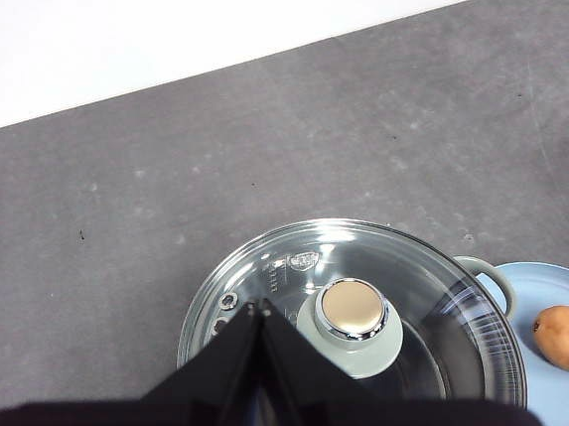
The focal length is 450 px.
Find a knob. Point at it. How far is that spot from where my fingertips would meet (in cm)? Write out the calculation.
Where the fingertips would meet: pixel (258, 313), depth ~ 13.3 cm
Knob: pixel (353, 314), depth ~ 29.4 cm
Ahead = object depth - fingertip depth = 29.4 - 13.3 = 16.1 cm
Right of the fingertips ~ 6.1 cm
Down from the fingertips ~ 3.3 cm
Total distance = sqrt(ahead**2 + right**2 + down**2) = sqrt(16.1**2 + 6.1**2 + 3.3**2) = 17.5 cm
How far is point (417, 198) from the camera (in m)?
0.591
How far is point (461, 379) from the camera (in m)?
0.364
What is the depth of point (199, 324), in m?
0.361
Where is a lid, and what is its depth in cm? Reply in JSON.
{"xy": [430, 312], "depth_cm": 39.3}
